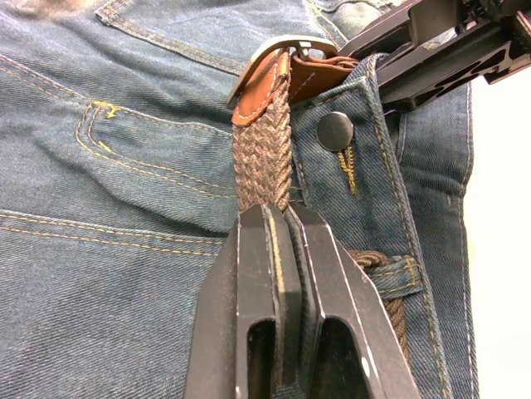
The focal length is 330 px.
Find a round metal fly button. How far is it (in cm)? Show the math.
Position in the image: (334, 126)
Opposite edges: (335, 111), (335, 151)
Span in pixels = 151 − 111 = 40 px
Physical span ≈ 1.5 cm
Distance = focal length × physical span ÷ span in pixels = 330 × 1.5 ÷ 40 = 12.4 cm
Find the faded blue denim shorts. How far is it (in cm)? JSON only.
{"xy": [119, 212], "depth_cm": 15.9}
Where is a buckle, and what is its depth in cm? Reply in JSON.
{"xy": [303, 43], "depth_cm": 11.9}
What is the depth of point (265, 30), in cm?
26.8
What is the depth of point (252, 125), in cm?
11.4
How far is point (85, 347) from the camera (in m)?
0.124
